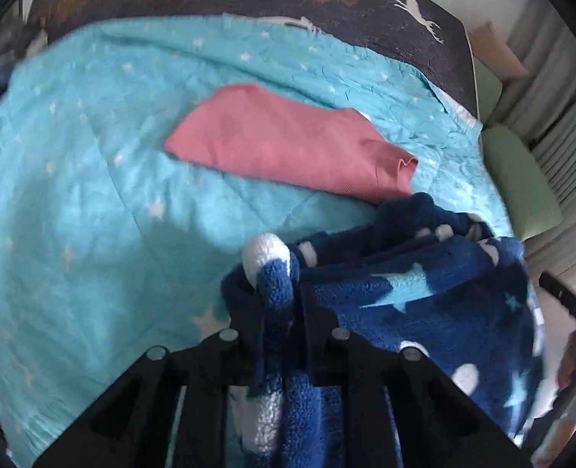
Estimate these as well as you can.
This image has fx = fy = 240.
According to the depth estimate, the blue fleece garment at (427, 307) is 15.2 cm from the camera.
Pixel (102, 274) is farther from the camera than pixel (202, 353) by 7.1 cm.
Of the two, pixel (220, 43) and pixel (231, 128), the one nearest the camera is pixel (231, 128).
